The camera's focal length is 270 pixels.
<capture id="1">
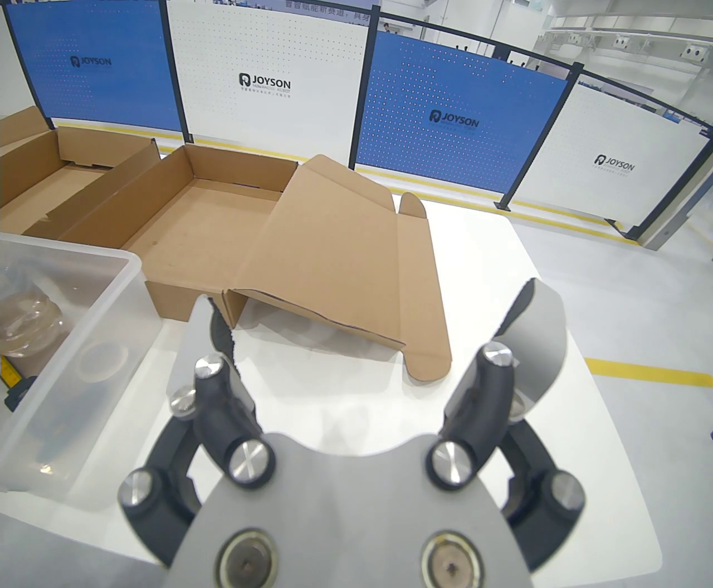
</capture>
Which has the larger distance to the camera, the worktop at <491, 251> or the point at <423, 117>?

The point at <423, 117> lies farther out.

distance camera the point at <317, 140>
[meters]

2.25m.

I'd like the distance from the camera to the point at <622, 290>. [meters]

I'd say 1.78m.

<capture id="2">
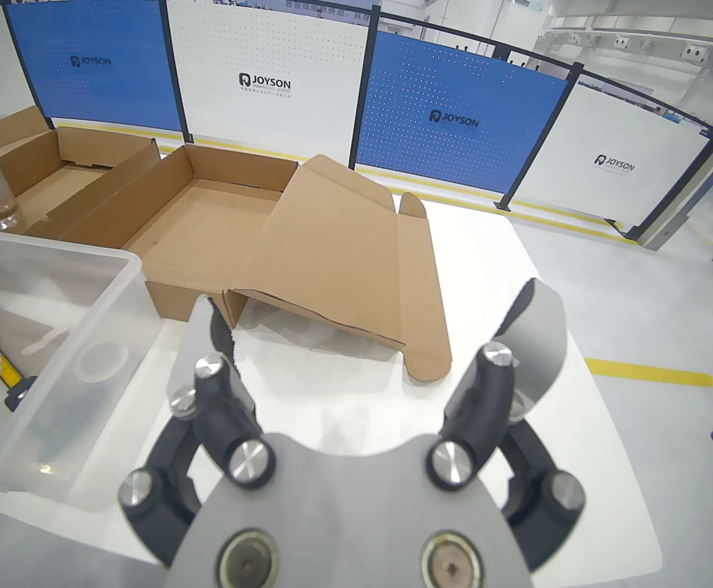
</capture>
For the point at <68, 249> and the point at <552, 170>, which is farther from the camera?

The point at <552, 170> is further away.

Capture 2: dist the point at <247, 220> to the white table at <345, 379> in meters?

roughly 0.31m

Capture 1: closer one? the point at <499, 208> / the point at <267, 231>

That's the point at <267, 231>.

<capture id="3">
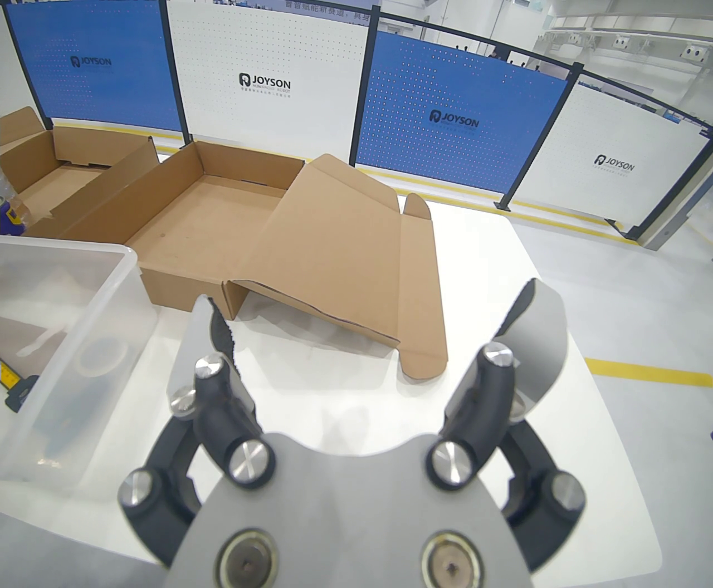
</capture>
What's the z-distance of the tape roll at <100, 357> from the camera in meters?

Depth: 0.21m.

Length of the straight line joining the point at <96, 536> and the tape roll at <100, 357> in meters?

My estimate is 0.14m.

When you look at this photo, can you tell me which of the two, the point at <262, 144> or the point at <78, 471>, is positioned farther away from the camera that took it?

It's the point at <262, 144>.

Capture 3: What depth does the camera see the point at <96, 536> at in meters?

It's roughly 0.17m from the lens.

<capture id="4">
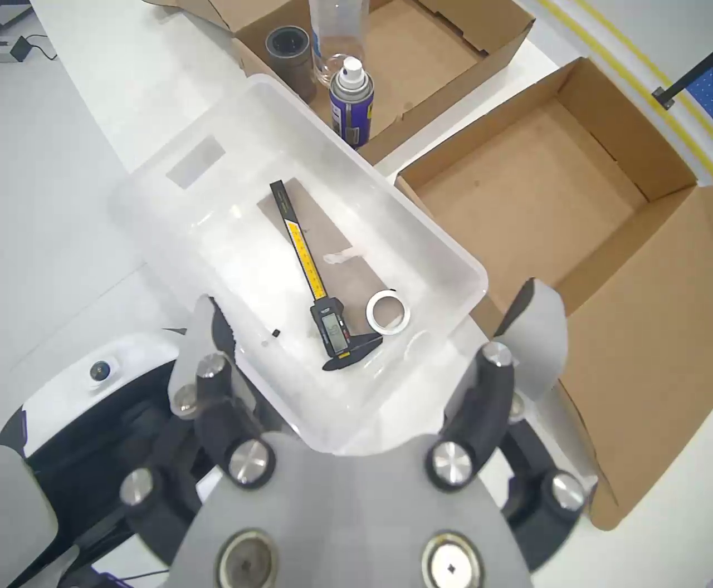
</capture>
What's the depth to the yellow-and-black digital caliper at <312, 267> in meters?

It's 0.30m away.

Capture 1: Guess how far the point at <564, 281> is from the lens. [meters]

It's about 1.75m away.

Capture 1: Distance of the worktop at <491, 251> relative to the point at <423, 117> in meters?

My estimate is 1.99m.

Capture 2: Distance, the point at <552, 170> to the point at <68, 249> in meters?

Looks like 2.89m.

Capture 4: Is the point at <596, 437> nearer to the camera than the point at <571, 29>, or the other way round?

That would be the point at <596, 437>.

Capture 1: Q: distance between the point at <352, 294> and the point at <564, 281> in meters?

About 2.00m apart.

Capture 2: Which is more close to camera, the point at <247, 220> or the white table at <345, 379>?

The white table at <345, 379> is closer to the camera.

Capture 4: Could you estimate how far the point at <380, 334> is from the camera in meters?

0.29m or so.

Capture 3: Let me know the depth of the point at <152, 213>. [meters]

About 0.41m.

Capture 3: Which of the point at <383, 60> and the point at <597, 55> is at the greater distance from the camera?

I'd go with the point at <597, 55>.

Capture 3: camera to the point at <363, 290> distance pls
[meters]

It's about 0.34m away.

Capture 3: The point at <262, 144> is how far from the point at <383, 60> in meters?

Around 1.18m.

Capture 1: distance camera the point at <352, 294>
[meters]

I'd estimate 0.32m.

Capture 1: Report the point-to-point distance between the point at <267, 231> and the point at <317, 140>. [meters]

Around 2.25m.

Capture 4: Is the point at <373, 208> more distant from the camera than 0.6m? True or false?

false

